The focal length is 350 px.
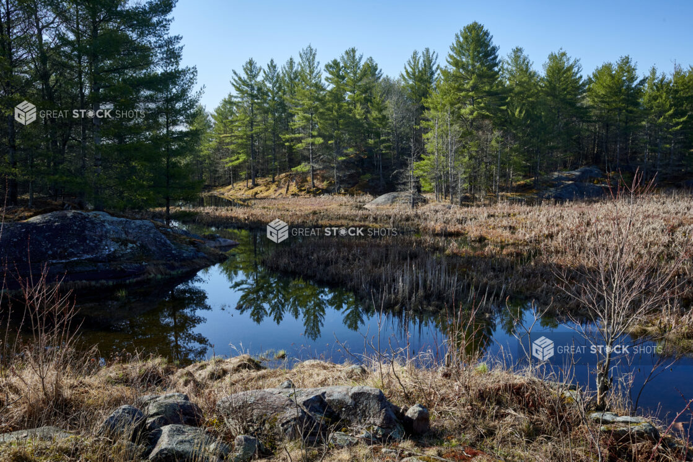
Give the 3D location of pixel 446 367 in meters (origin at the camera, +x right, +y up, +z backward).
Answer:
(1.20, -1.64, -4.20)

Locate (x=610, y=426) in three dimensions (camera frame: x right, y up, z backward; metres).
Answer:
(2.31, -1.71, -3.06)

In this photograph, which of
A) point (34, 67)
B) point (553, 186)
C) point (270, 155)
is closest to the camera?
point (34, 67)

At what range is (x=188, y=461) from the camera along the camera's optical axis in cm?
257

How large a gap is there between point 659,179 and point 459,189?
25.4 metres

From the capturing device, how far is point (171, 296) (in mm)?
10234

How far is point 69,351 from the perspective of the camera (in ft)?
14.7

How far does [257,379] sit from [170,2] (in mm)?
17571

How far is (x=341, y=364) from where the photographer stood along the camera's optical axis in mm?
5473

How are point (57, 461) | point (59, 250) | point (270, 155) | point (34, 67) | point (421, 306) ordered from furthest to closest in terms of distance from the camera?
point (270, 155) → point (34, 67) → point (59, 250) → point (421, 306) → point (57, 461)

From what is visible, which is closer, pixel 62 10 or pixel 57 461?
pixel 57 461

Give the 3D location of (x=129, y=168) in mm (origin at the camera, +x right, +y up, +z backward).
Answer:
(-10307, 2949, -16641)

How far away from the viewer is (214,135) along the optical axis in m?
51.4

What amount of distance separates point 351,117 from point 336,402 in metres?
40.1

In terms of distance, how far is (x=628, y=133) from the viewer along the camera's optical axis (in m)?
41.3

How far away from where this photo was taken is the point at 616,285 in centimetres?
338

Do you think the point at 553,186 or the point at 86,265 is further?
the point at 553,186

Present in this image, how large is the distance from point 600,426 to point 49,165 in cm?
1817

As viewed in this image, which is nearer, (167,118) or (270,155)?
(167,118)

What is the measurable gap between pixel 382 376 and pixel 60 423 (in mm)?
3146

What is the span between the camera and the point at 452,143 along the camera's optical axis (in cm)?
3058

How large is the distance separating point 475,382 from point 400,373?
0.97 meters

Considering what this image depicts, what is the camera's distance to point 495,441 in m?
3.05
